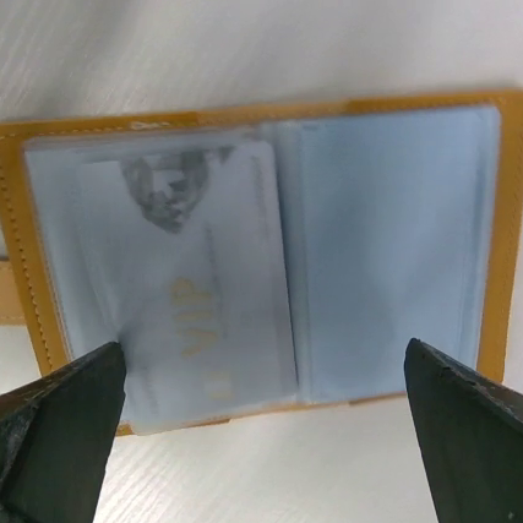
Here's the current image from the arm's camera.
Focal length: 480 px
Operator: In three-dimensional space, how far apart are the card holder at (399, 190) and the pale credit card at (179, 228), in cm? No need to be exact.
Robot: 7 centimeters
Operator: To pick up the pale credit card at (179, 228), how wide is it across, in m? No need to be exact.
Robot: 0.06 meters
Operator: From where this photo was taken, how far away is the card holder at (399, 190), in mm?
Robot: 148 millimeters
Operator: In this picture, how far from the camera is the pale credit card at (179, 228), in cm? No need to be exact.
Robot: 14 centimeters
